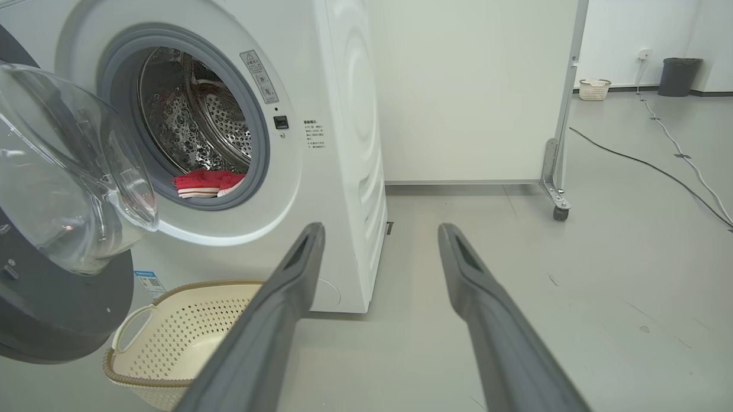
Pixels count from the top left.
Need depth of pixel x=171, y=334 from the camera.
23.6 in
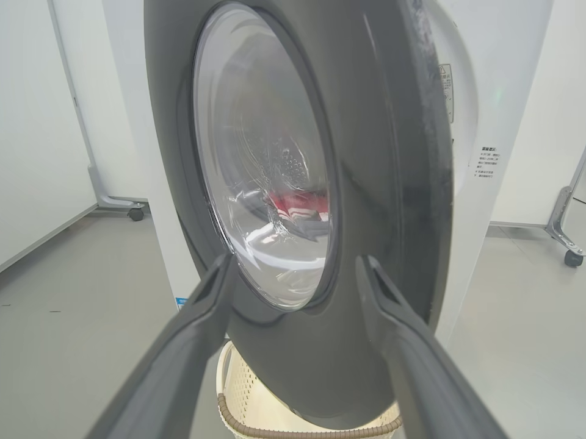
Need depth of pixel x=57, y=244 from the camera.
42.9 in
